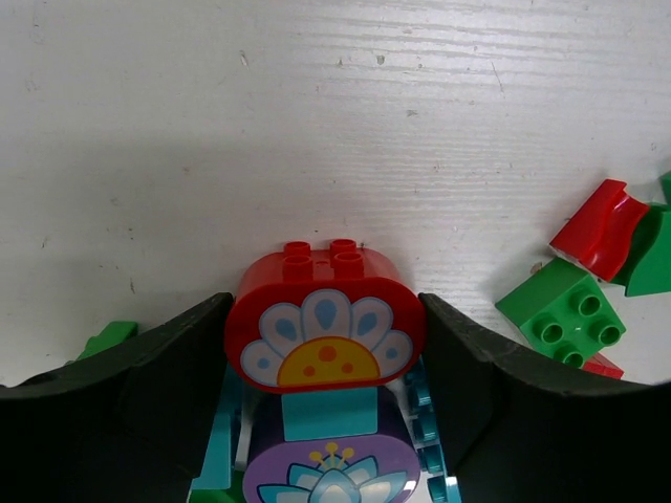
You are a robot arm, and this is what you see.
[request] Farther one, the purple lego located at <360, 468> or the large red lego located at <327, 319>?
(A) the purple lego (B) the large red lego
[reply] (A) the purple lego
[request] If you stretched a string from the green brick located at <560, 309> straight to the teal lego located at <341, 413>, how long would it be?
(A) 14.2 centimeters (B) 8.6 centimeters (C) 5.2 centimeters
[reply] (B) 8.6 centimeters
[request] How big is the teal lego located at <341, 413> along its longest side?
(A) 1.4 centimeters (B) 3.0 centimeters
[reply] (B) 3.0 centimeters
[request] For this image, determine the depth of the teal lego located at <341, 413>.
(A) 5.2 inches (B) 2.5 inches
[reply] (A) 5.2 inches
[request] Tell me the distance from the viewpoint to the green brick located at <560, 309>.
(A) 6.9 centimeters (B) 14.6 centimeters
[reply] (B) 14.6 centimeters
